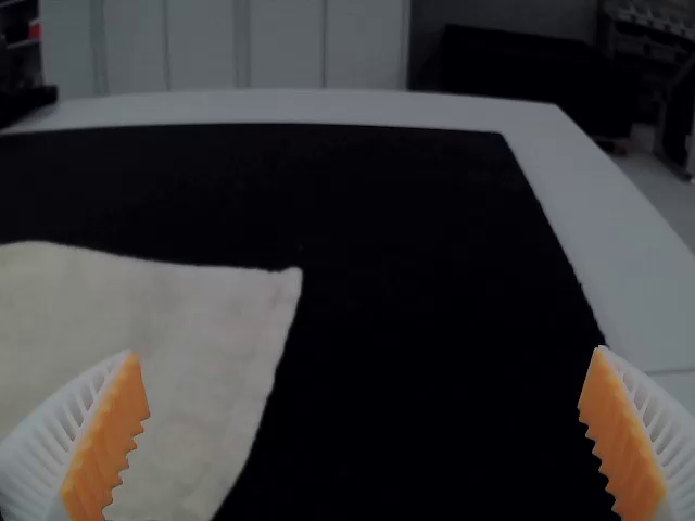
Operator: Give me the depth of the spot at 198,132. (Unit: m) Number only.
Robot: 0.816
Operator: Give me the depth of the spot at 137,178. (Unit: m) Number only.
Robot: 0.674
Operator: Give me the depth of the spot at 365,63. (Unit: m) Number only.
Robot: 3.291
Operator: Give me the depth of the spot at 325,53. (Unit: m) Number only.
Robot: 3.269
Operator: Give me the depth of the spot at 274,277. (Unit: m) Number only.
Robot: 0.492
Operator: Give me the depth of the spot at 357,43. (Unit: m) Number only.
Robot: 3.227
